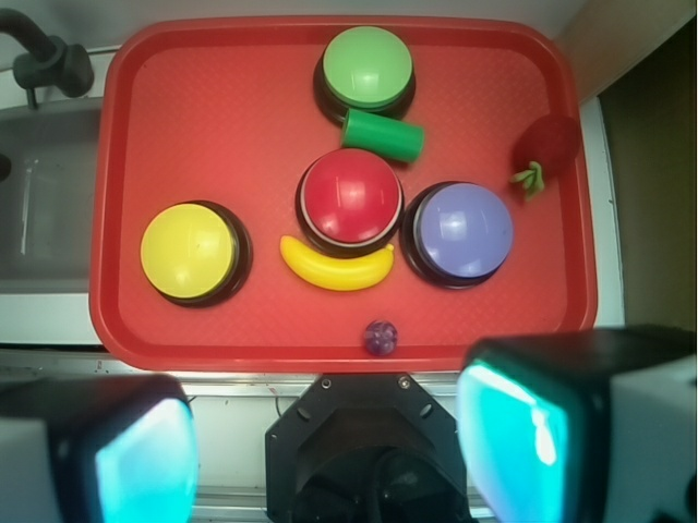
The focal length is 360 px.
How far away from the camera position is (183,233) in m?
0.255

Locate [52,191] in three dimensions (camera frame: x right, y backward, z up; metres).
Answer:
(-0.240, -0.293, 0.065)

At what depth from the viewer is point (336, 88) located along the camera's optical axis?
0.887 ft

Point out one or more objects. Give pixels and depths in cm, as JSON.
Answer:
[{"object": "green cylinder", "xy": [384, 136], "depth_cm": 26.9}, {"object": "red tray", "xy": [218, 108], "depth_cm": 29.9}, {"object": "yellow banana", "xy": [333, 266], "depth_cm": 26.8}, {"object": "red button", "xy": [351, 198], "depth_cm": 25.9}, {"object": "blue button", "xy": [460, 229], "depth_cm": 25.9}]

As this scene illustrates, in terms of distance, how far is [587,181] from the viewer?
0.284 metres

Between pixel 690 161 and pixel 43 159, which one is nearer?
pixel 690 161

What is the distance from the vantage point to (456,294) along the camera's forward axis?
0.953ft

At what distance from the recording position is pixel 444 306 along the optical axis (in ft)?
0.950

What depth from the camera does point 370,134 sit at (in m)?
0.268

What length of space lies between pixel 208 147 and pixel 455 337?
25.5cm

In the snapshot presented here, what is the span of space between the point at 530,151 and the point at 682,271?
0.487 ft

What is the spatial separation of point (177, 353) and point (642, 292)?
38.5 centimetres

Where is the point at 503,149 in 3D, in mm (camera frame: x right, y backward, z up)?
(147, -302, 100)

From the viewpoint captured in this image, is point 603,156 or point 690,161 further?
point 603,156

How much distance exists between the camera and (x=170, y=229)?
0.256 meters

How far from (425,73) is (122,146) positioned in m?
0.267

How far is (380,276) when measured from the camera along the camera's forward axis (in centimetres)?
26.9
